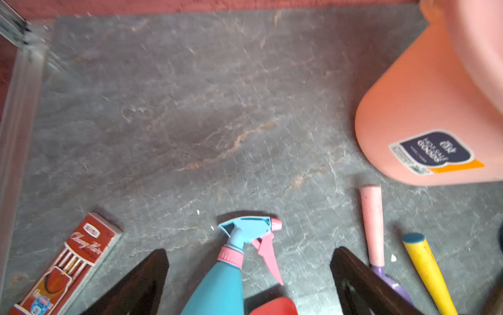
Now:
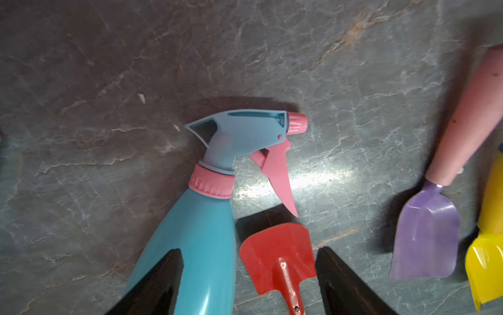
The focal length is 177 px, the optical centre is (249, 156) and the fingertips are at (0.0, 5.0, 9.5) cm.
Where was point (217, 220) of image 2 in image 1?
[233, 279]
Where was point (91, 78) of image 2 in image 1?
[177, 203]
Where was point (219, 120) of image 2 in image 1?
[236, 221]
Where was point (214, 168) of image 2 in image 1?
[233, 247]
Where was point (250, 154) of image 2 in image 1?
[252, 241]
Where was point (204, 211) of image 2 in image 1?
[227, 272]
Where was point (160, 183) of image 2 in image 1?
[196, 265]
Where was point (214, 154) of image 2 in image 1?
[232, 240]
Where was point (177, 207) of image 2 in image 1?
[208, 276]
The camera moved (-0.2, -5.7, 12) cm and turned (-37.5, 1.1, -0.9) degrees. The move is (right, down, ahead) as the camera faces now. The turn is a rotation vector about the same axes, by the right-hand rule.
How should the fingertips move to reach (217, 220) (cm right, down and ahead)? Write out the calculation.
Same point in image 1: (233, 279)
Lens distortion: small, but non-square pixels can throw off triangulation
Depth ≈ 11.6 cm
Right of the camera ≈ -2.1 cm
Down from the camera ≈ 3.9 cm
From the fingertips = (right, down, depth) − fingertips = (-2.1, 3.9, 11.6) − (0.0, 5.0, 9.5) = (-2.1, -1.1, 2.1) cm
Between the fingers? no
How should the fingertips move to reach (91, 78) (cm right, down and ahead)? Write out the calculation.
Same point in image 1: (177, 203)
Lens distortion: small
Corrected for the turn = (177, 203) rotated by (37.5, -1.1, 0.9) degrees = (169, 81)
Parallax in x = 169 − 91 = 78 px
Pixels from centre = 169 − 249 = -80 px
Depth = (focal length × move right − pixels from centre × move ahead) / parallax = (177 × (-0.2) − (-80) × 12) / 78 = (-35.4 − (-960)) / 78 = 924.6 / 78 = 11.9 cm
Right of the camera ≈ -10.7 cm
Down from the camera ≈ -4.9 cm
From the fingertips = (right, down, depth) − fingertips = (-10.7, -4.9, 11.9) − (0.0, 5.0, 9.5) = (-10.7, -9.9, 2.4) cm
Between the fingers? no
